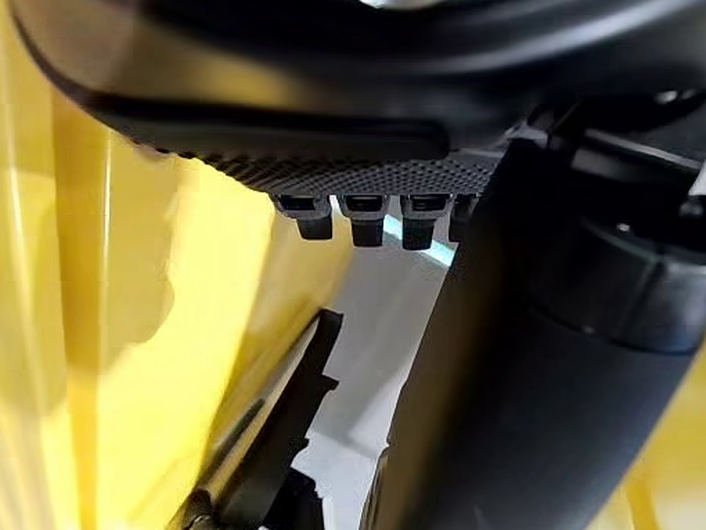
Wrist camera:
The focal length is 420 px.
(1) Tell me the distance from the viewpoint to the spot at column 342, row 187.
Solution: 3.7 in
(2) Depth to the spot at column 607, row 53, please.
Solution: 1.8 in
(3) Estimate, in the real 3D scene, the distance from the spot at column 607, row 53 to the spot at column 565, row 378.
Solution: 1.7 in
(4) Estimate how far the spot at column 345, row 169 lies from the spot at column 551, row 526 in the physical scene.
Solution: 2.9 in
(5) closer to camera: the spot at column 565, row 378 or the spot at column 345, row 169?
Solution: the spot at column 565, row 378
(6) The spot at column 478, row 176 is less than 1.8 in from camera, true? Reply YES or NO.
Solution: NO
